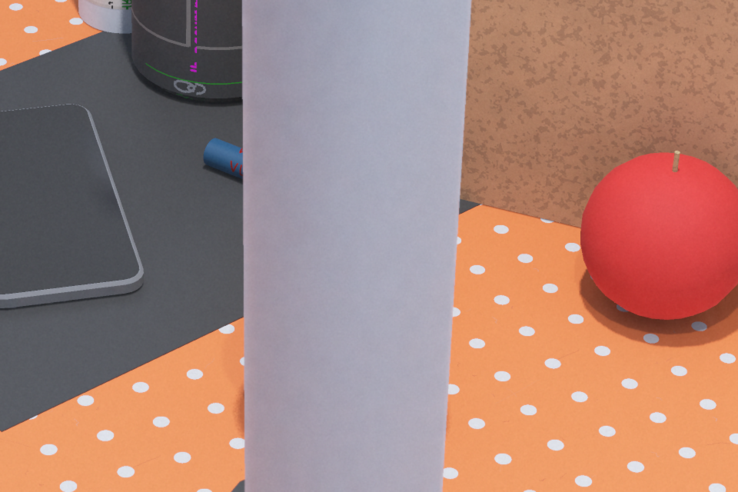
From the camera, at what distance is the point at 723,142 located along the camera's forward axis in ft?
3.971

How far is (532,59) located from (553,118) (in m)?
0.033

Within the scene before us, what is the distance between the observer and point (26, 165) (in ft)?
4.174

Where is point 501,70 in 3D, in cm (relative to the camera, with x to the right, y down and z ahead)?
(6.4, -8.4, 123.1)

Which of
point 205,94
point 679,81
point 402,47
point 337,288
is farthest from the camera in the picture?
point 205,94

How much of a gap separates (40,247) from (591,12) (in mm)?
282

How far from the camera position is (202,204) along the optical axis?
4.156 ft

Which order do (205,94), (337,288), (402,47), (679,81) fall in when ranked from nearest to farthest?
(402,47) < (337,288) < (679,81) < (205,94)

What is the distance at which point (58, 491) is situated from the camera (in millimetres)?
1090

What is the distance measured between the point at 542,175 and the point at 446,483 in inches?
8.26

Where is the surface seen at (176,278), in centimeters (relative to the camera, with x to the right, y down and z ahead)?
(-9.1, 1.5, 121.6)

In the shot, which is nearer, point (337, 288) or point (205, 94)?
point (337, 288)

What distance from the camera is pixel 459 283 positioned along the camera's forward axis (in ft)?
4.016

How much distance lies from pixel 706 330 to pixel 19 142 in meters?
0.356

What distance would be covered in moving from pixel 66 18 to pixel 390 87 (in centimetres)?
79.3

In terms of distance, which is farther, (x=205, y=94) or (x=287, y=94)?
(x=205, y=94)

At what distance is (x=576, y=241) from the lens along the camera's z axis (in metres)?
1.256

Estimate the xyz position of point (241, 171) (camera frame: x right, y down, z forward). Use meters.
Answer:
(-0.063, -0.037, 1.277)

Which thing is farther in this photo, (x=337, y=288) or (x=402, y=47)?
(x=337, y=288)

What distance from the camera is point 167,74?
4.376ft

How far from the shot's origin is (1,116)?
1307 mm

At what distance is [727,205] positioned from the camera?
117.3 cm

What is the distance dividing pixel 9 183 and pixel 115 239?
7.1 cm
